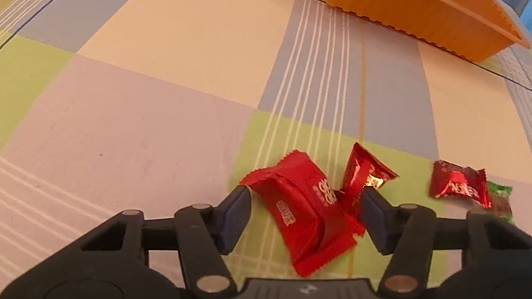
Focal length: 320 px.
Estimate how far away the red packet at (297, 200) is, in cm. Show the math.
Actual span ≈ 5.8 cm
Edges: (274, 165), (335, 258)
Span in the image = sqrt((335 - 274)^2 + (258 - 165)^2) = 111 px
Distance = focal length * actual span / span in the image = 320 * 5.8 / 111 = 16.7 cm
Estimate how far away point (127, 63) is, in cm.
20.1
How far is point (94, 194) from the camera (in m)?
0.14
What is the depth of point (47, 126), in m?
0.15
